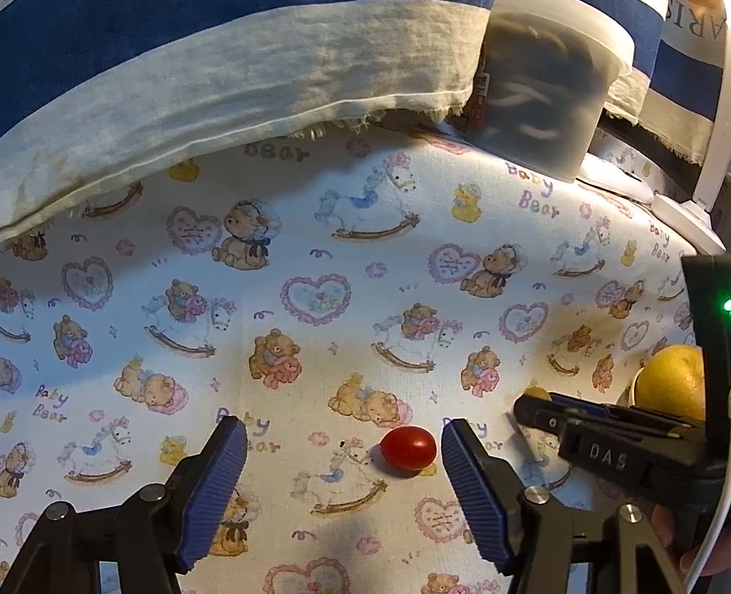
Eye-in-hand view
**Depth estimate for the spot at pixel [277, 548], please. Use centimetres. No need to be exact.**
12 cm from the camera.

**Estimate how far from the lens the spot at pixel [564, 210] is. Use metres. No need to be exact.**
0.17 m from the camera.

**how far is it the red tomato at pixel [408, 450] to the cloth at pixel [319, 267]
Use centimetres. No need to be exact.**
Approximately 10 cm.

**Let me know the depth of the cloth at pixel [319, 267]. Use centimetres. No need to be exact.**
It's roughly 18 cm from the lens.

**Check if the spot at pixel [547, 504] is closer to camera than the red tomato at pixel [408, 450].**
yes

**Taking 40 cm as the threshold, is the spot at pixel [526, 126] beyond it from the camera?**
no

